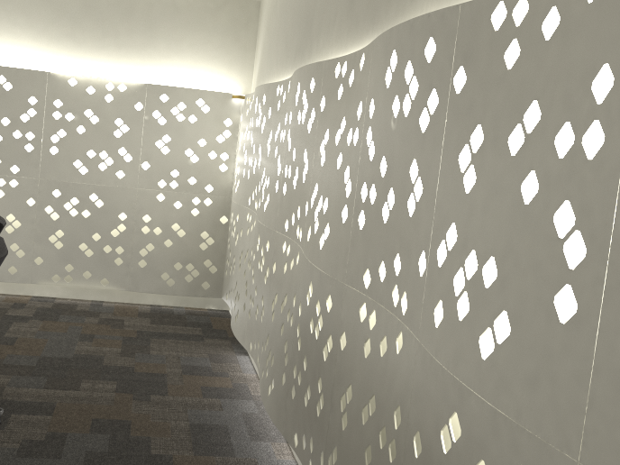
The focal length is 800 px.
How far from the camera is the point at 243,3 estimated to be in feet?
16.6

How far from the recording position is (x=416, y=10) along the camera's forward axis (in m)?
1.99

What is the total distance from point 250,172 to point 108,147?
1087mm

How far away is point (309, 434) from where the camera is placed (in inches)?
97.2

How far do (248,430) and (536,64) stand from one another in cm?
223

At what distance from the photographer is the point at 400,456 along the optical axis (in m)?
1.63

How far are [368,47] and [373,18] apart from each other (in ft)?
0.79

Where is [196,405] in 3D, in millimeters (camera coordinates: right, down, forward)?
(-477, 721, 3333)

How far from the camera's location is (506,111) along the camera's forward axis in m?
1.30

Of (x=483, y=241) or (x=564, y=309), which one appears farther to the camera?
(x=483, y=241)

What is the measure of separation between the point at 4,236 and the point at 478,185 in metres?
4.06

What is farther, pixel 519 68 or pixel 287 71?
pixel 287 71

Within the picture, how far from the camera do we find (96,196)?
5030mm

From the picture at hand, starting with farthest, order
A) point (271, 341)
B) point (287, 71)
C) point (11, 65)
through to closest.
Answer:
1. point (11, 65)
2. point (287, 71)
3. point (271, 341)

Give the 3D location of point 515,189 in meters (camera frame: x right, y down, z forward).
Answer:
(0.31, -0.07, 1.23)

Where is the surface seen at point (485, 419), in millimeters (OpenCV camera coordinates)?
(263, 281, 1221)

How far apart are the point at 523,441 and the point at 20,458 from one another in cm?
199

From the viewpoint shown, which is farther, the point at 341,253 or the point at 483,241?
the point at 341,253

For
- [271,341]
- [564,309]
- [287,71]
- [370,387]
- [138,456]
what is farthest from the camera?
[287,71]

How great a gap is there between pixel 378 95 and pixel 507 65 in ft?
2.18

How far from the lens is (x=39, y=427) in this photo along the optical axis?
2885 millimetres

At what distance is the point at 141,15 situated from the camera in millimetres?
4950

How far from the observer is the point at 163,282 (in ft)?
16.5
